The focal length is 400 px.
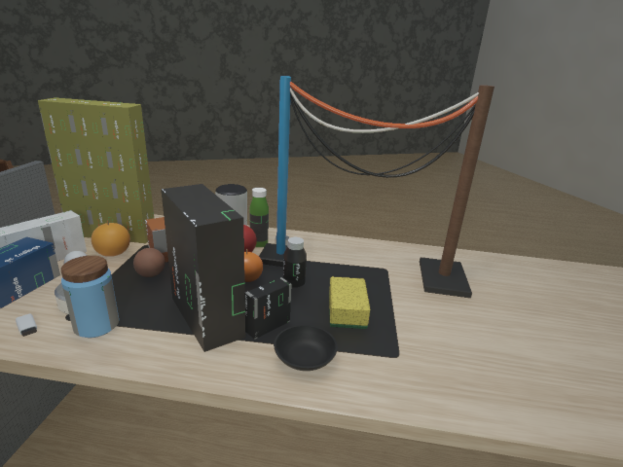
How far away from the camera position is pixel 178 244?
603 mm

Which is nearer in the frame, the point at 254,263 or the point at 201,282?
the point at 201,282

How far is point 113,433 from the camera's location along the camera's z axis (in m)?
1.15

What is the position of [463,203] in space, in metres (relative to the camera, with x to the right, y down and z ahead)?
(0.286, -0.056, 0.753)

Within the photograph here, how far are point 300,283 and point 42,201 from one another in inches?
30.74

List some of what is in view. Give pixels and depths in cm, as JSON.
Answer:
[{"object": "box", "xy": [99, 162], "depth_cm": 83.8}, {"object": "sponge", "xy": [348, 303], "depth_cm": 66.8}, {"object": "bottle", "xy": [295, 262], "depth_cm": 75.2}, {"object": "ball", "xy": [149, 263], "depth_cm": 74.7}]

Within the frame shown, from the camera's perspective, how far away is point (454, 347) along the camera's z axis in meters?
0.64

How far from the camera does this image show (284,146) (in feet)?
2.51

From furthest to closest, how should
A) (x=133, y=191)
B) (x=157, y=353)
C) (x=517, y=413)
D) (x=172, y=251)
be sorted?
(x=133, y=191) → (x=172, y=251) → (x=157, y=353) → (x=517, y=413)

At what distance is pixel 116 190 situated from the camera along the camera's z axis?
860mm

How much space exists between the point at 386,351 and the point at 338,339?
0.258 ft

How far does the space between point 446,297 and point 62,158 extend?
83.7cm

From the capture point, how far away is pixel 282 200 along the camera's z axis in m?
0.81

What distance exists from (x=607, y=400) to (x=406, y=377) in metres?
0.28

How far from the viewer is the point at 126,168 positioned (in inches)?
32.94

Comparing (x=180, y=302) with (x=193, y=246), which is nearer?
(x=193, y=246)

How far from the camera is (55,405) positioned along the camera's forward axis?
121.3 cm

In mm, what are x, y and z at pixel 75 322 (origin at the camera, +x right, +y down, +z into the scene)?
(-352, 133, 597)
